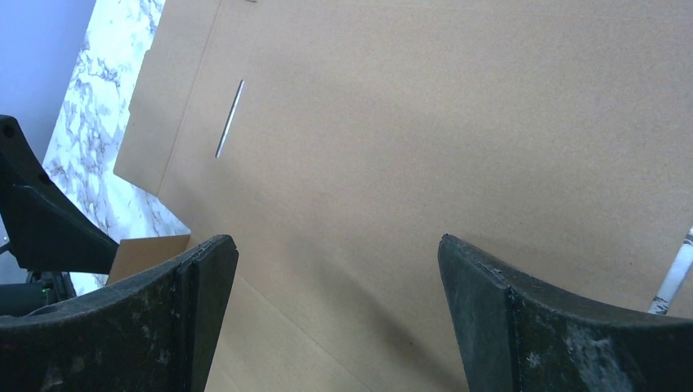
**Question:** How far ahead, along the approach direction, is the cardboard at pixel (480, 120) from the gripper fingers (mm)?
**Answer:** 42 mm

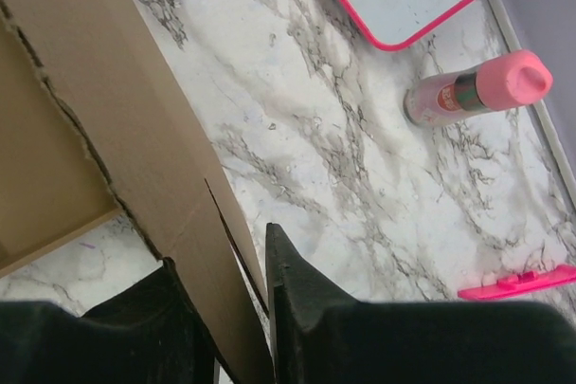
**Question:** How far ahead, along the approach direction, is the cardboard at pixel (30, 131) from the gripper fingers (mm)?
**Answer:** 148 mm

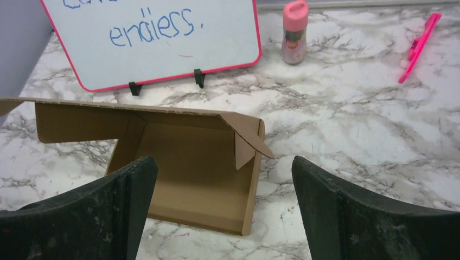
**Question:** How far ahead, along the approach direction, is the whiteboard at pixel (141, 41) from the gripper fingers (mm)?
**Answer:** 368 mm

